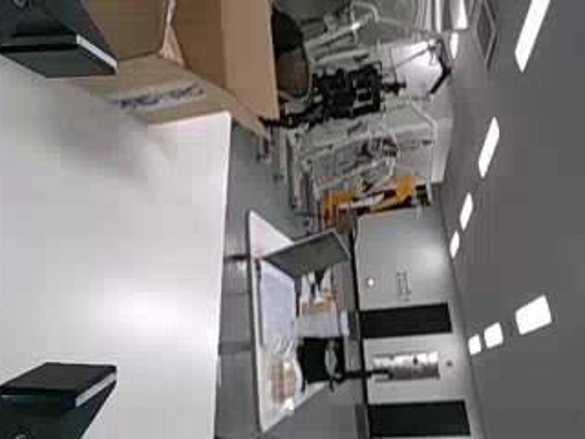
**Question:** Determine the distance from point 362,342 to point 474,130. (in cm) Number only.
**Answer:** 618.8

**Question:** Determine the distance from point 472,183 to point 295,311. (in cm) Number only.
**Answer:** 634.1

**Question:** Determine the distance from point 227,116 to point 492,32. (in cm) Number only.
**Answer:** 524.8

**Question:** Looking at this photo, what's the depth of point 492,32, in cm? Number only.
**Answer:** 480.4

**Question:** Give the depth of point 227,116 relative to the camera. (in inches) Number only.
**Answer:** 31.0

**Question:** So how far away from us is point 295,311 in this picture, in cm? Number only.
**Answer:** 150.7

